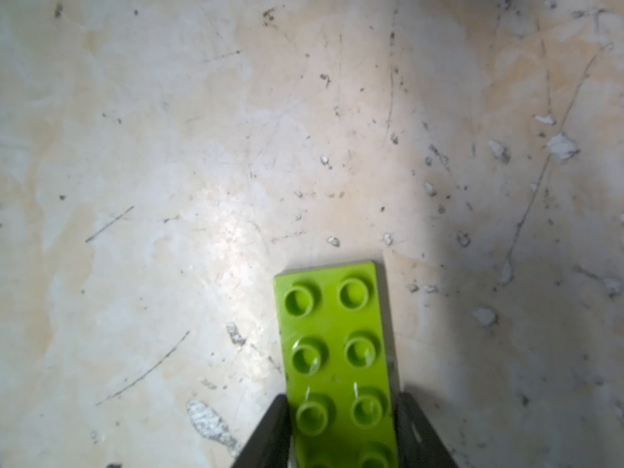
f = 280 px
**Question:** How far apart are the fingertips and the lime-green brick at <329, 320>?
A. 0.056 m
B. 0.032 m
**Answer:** B. 0.032 m

